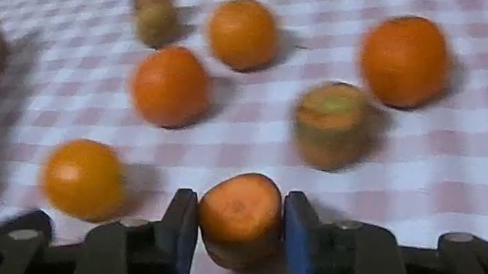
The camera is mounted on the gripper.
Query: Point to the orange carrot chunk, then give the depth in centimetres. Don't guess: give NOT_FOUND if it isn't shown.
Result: (241, 217), 13.0 centimetres
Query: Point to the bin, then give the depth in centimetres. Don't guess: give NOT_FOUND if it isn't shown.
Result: NOT_FOUND
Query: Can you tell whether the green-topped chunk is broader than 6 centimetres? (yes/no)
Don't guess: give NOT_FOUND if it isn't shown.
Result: No
